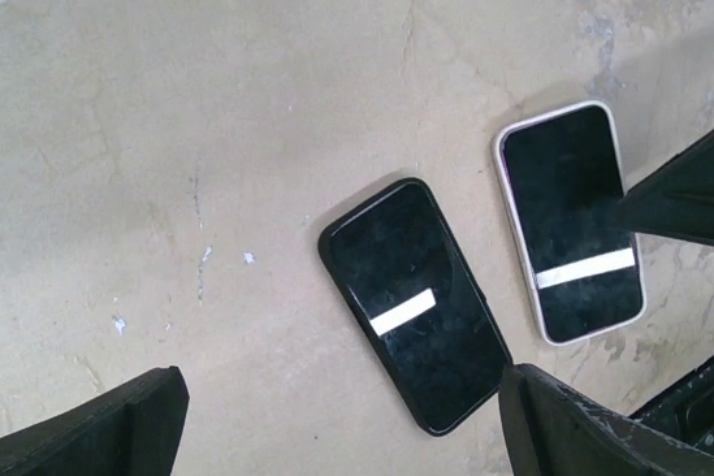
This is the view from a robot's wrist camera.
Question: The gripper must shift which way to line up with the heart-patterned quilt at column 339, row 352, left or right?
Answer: Not in this picture.

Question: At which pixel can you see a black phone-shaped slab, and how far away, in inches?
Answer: column 416, row 303, 13 in

